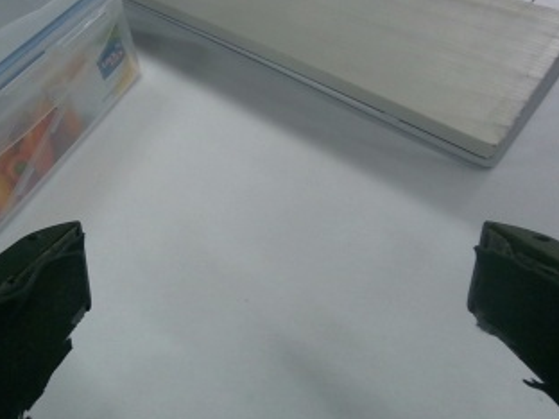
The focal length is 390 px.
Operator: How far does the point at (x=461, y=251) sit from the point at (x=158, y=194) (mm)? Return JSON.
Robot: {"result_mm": 153}
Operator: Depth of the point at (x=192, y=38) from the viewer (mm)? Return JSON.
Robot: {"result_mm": 291}
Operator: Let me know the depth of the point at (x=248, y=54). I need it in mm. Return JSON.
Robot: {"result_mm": 271}
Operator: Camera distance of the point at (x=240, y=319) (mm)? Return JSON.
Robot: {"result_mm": 167}
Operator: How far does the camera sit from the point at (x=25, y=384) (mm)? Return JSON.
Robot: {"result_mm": 61}
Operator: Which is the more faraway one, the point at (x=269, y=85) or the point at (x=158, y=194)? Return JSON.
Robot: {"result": "point at (x=269, y=85)"}
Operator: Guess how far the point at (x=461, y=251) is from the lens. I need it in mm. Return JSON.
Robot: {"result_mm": 188}
